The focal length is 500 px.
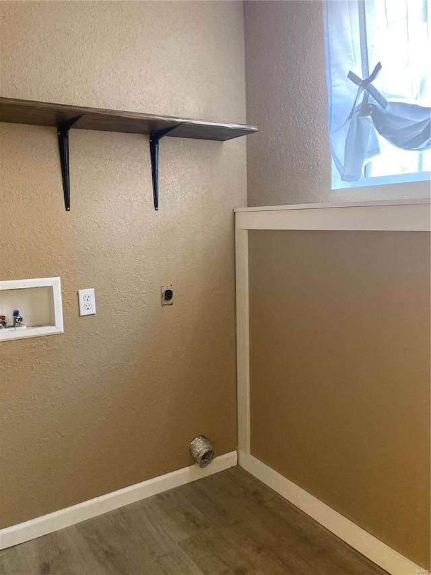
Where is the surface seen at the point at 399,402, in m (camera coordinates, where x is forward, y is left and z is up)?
(1.70, -0.63, -0.40)

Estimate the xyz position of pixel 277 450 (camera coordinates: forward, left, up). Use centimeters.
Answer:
(231, -29, -76)

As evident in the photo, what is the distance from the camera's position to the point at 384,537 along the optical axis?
180 centimetres

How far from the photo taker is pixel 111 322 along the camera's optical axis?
2.11m

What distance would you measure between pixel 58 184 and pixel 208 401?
4.03 feet

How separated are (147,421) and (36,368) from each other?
576 mm

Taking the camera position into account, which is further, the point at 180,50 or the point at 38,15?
the point at 180,50

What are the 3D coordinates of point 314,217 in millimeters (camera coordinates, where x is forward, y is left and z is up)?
(1956, -390, 277)

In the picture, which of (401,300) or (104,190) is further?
(104,190)

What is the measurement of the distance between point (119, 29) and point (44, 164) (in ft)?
2.12

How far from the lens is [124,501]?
221cm

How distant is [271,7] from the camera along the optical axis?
2.20m

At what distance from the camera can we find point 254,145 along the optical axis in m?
2.37

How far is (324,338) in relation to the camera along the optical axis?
6.50ft

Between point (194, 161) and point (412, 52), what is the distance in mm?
994

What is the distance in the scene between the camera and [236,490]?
232 centimetres

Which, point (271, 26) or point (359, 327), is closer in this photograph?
point (359, 327)

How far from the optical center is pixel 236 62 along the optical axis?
2344mm

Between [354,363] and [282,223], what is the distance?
0.66 metres

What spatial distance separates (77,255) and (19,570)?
1197mm

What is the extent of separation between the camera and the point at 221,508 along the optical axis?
2182 millimetres
